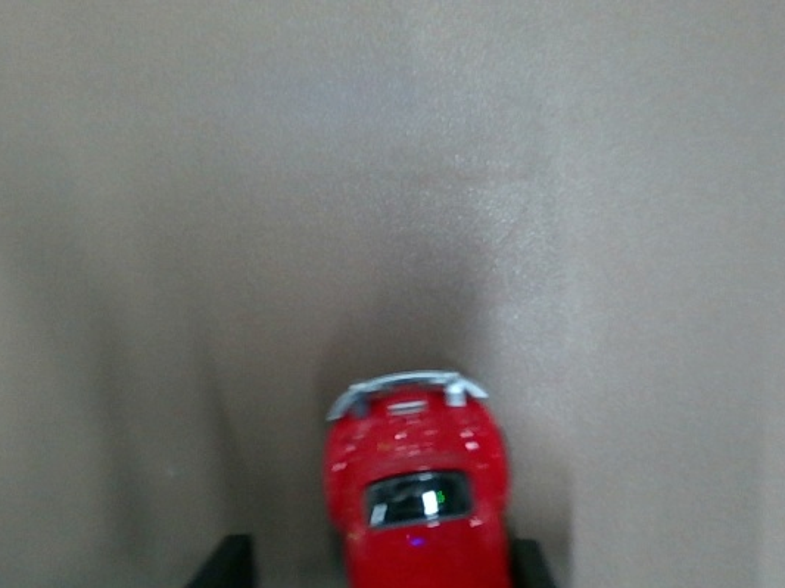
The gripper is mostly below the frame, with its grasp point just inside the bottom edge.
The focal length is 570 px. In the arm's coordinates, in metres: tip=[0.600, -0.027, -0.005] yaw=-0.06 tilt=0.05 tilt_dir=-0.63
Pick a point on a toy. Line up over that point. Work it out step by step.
Toy: at (420, 560)
Going straight down, the gripper lands at: (384, 563)
Error right in the image ≈ 0.009 m
Error up in the image ≈ 0.021 m
Image right, in the arm's axes = (cos(yaw), sin(yaw)) = (cos(-0.06), sin(-0.06)) = (0.998, -0.060)
Image up, in the arm's axes = (-sin(yaw), cos(yaw)) = (0.060, 0.998)
Move = error right × image right + error up × image up = 0.009 × (0.998, -0.060) + 0.021 × (0.060, 0.998) = (0.010, 0.020) m
New position = tip + move = (0.600, -0.027) + (0.010, 0.020) = (0.610, -0.007) m
Length of the move = √(0.010² + 0.020²) = 0.022 m
Lined up before the move (within 0.02 m)? 0.022 ≥ 0.02, so no
